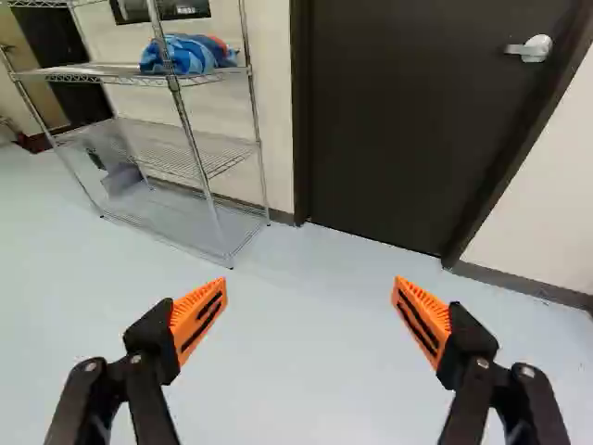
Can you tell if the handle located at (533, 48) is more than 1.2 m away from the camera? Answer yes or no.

No

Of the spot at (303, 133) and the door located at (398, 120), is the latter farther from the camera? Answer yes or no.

No

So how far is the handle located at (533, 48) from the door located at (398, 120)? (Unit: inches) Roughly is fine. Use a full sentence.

The straight-line distance between the handle located at (533, 48) and the door located at (398, 120) is 17 in.

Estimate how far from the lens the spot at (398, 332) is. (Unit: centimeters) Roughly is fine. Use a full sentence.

The distance from the camera to the spot at (398, 332) is 95 cm.

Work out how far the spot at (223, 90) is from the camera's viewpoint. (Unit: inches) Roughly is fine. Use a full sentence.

The camera sees the spot at (223, 90) at a depth of 42 in.

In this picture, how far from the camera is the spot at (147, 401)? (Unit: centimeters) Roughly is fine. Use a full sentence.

The spot at (147, 401) has a depth from the camera of 8 cm.

